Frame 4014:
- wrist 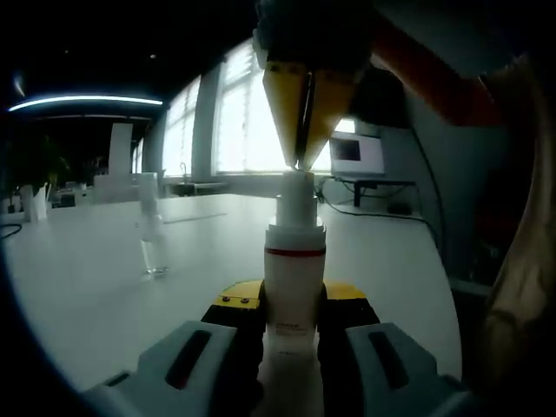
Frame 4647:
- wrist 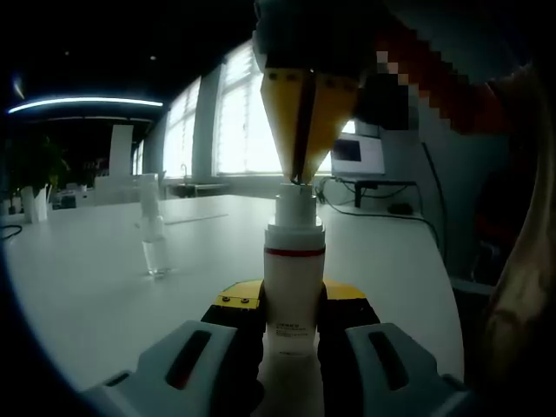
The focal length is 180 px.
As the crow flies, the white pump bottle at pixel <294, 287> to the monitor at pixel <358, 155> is 97.8 centimetres.
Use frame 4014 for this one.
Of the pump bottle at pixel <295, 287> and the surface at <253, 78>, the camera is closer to the pump bottle at pixel <295, 287>.
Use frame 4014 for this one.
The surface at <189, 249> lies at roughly 27.3 centimetres from the camera.
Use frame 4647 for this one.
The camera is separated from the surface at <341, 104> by 7.1 centimetres.
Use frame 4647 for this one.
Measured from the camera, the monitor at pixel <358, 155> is 91.8 centimetres away.
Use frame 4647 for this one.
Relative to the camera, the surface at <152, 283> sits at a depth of 15.8 centimetres.
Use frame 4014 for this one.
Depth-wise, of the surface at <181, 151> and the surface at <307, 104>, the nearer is the surface at <307, 104>.
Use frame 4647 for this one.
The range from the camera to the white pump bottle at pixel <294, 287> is 8.3 centimetres.
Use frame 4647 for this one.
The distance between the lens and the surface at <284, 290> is 8.3 centimetres.
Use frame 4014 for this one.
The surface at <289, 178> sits 8.4 centimetres from the camera.
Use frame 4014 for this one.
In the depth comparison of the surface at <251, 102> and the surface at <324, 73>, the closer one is the surface at <324, 73>.
